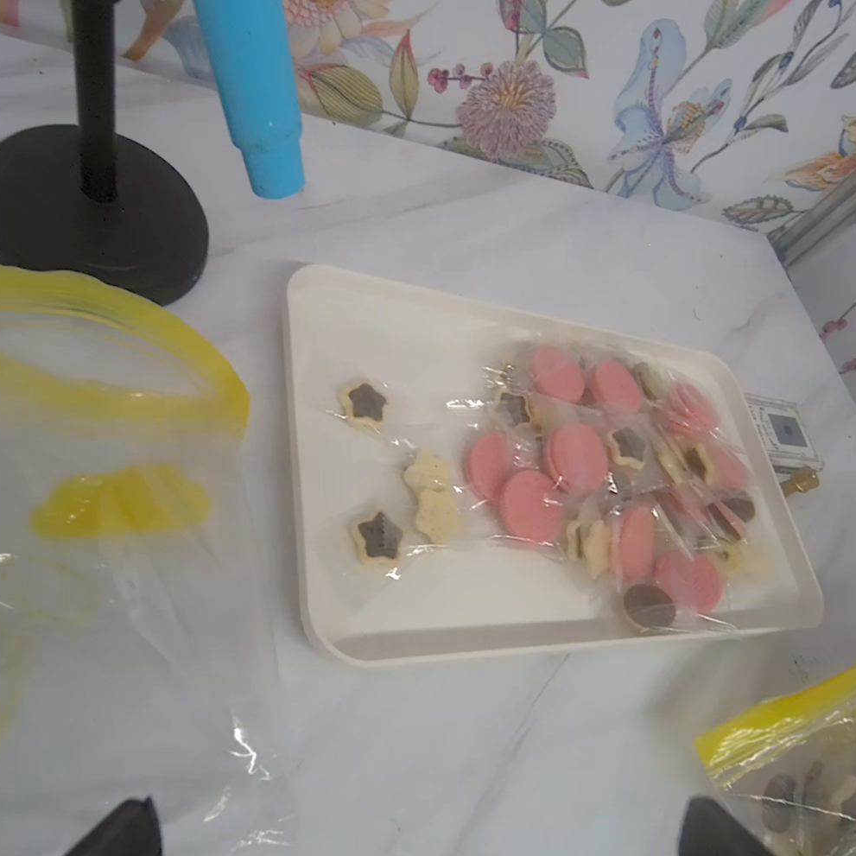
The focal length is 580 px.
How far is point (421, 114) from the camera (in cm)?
49.1
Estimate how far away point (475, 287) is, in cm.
43.8
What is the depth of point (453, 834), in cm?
27.4
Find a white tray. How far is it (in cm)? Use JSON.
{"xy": [319, 377], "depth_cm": 33.4}
